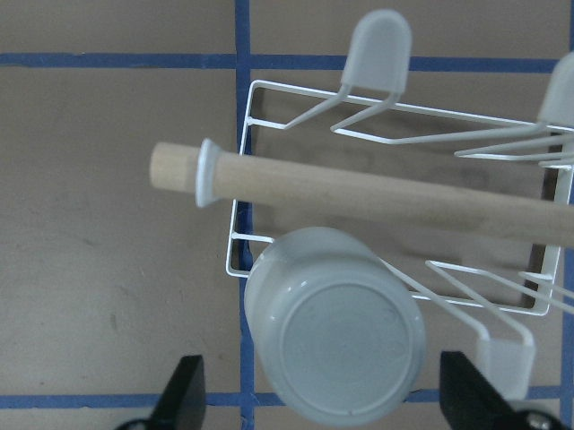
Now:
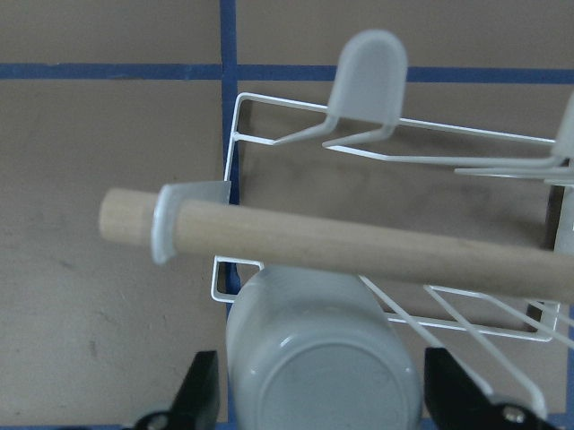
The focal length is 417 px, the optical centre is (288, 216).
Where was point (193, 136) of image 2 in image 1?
[209, 121]
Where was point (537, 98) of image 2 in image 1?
[532, 86]
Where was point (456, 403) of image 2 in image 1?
on the gripper
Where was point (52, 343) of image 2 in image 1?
[75, 316]
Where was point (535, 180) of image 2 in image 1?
[531, 163]
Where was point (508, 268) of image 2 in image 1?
[498, 211]
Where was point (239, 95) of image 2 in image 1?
[253, 82]
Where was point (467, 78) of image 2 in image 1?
[466, 67]
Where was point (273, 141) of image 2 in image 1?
[285, 125]
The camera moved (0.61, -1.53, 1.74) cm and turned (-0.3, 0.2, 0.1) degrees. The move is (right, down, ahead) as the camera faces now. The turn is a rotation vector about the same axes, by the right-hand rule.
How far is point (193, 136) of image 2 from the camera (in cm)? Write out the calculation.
Same point in image 1: (209, 121)
Lens distortion: small
With the camera's turn undone = (209, 121) rotated by (0.3, -0.2, -0.1) degrees = (207, 119)
Shift in y = 119 - 136 = -17 px
Pixels from centre = 119 - 216 = -97 px
Depth = (focal length · move down - pixels from centre · move ahead) / shift = (417 · (-1.53) - (-97) · 1.74) / (-17) = (-638.01 - (-168.78)) / (-17) = -469.23 / (-17) = 27.6 cm
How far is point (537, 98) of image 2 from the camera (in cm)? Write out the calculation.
Same point in image 1: (532, 86)
Lens distortion: small
With the camera's turn undone = (532, 86) rotated by (0.3, -0.2, -0.1) degrees = (530, 83)
Shift in y = 83 - 98 = -15 px
Pixels from centre = 83 - 216 = -133 px
Depth = (focal length · move down - pixels from centre · move ahead) / shift = (417 · (-1.53) - (-133) · 1.74) / (-15) = (-638.01 - (-231.42)) / (-15) = -406.59 / (-15) = 27.1 cm
